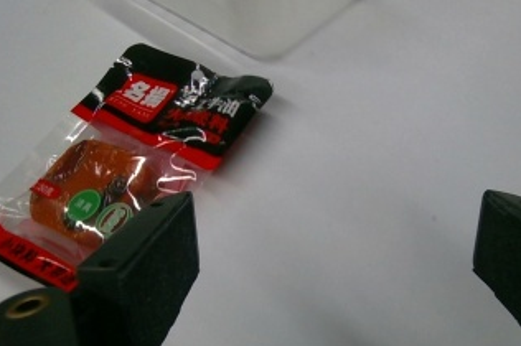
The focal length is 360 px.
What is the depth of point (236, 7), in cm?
21.3
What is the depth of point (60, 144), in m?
0.224
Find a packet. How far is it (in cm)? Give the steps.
Position in the image: (145, 135)
Endpoints: (10, 264), (210, 71)
Size in the image = sqrt((210 - 10)^2 + (264 - 71)^2) = 278 px
Real size: about 15.4 cm
Distance from the camera = focal length * real size / size in the image = 360 * 15.4 / 278 = 19.9 cm
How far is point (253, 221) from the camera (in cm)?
19.1
